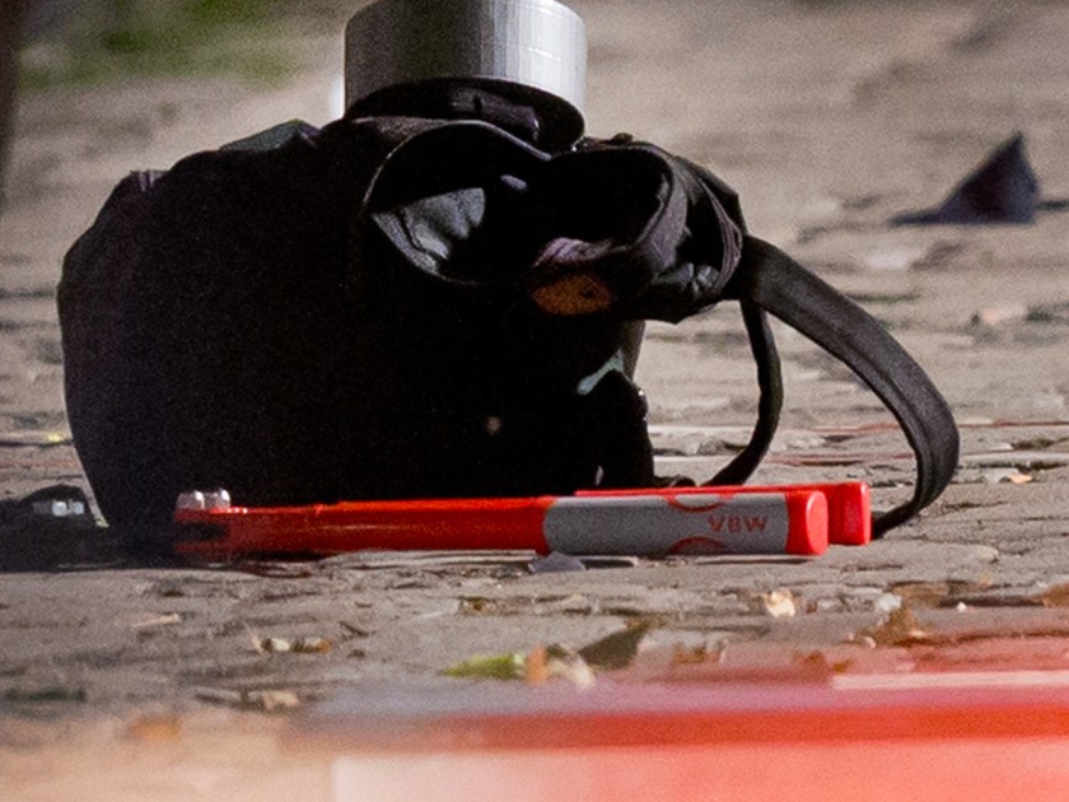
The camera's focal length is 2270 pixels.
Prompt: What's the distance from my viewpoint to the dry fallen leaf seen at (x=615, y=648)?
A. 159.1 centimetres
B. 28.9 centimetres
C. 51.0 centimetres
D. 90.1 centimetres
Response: D

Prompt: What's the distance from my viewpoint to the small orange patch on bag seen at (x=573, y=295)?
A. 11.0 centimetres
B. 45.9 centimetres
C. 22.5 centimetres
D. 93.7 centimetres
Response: D

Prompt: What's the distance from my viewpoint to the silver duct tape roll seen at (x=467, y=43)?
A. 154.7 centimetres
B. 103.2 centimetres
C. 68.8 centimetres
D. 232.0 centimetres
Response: B

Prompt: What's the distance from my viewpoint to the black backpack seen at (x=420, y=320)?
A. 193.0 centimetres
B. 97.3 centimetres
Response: B

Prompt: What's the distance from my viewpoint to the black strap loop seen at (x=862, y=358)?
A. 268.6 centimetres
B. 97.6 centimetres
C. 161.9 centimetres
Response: B

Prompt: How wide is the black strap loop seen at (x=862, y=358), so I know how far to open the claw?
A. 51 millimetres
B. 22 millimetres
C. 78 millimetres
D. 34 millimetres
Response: B

